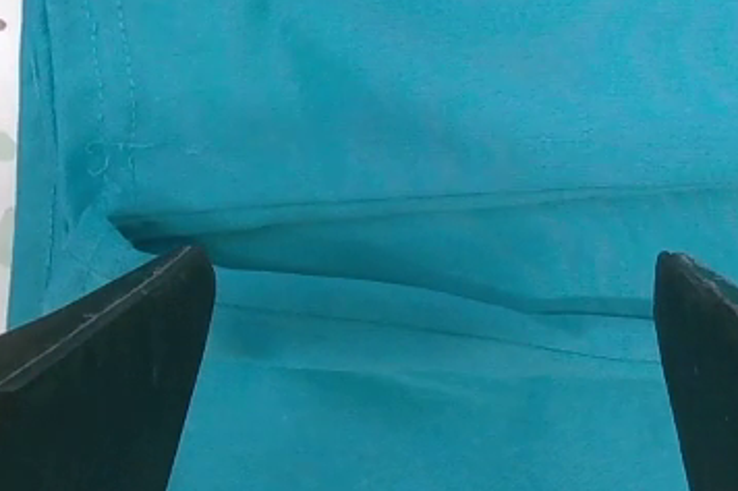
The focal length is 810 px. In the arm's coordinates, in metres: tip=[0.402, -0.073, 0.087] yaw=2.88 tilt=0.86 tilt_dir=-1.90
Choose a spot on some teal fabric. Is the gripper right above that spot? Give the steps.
Teal fabric: at (436, 59)
Spot straight below the gripper: (421, 231)
Offset right in the picture ≈ 0.004 m
Offset up in the picture ≈ 0.047 m
Picture right, in the arm's axes = (cos(yaw), sin(yaw)) = (cos(2.88), sin(2.88)) = (-0.966, 0.259)
Picture up, in the arm's axes = (-sin(yaw), cos(yaw)) = (-0.259, -0.966)
Move = offset right × picture right + offset up × picture up = 0.004 × (-0.966, 0.259) + 0.047 × (-0.259, -0.966) = (-0.016, -0.044) m
Goal = tip + move = (0.402, -0.073) + (-0.016, -0.044) = (0.386, -0.117) m
Distance to move = √((-0.016)² + (-0.044)²) = 0.047 m
Lined up (within 0.02 m)? 0.047 ≥ 0.02, so no
